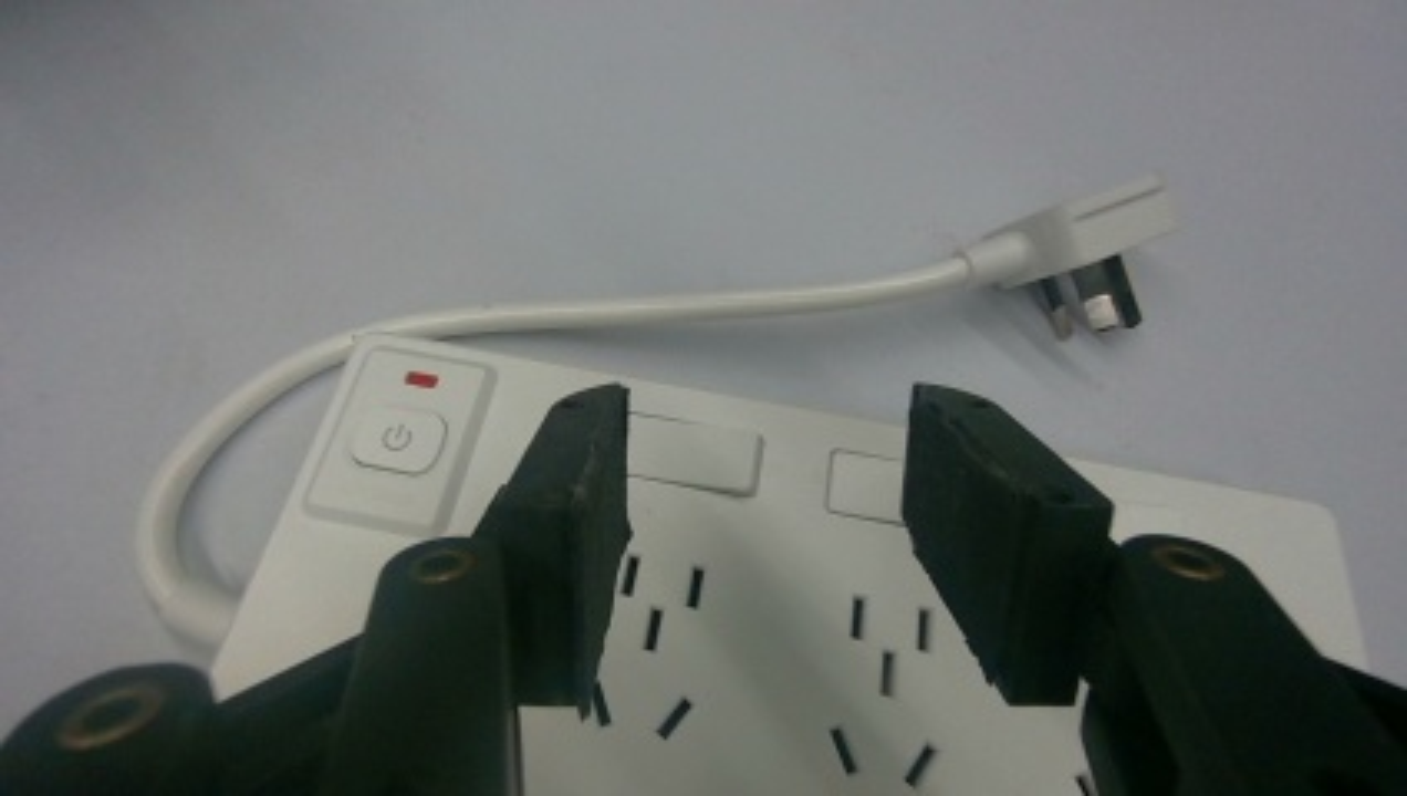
* **width across the power button located at [396, 442]:** 2 centimeters
* **the white plastic power strip located at [794, 684] camera range:** 13 centimeters
